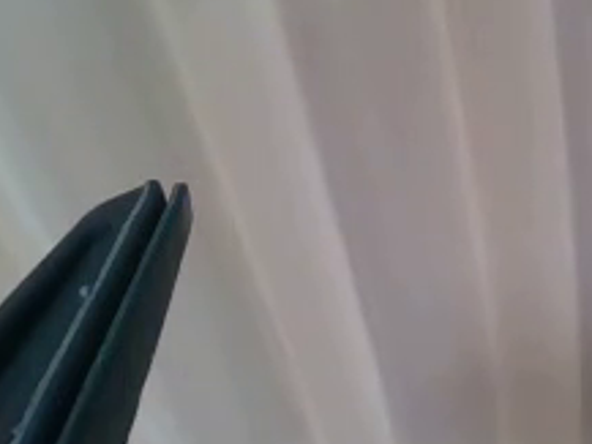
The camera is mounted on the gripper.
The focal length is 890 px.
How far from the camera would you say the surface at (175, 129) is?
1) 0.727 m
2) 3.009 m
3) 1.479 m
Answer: 1) 0.727 m
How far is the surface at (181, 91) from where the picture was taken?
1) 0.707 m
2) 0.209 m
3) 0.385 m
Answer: 1) 0.707 m
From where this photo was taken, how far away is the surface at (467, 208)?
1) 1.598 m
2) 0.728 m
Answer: 2) 0.728 m
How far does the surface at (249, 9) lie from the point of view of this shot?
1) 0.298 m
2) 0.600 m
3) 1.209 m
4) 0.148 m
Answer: 2) 0.600 m
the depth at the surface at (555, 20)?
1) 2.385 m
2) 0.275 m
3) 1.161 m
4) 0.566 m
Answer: 4) 0.566 m
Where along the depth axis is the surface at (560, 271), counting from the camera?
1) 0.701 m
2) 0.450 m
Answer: 1) 0.701 m
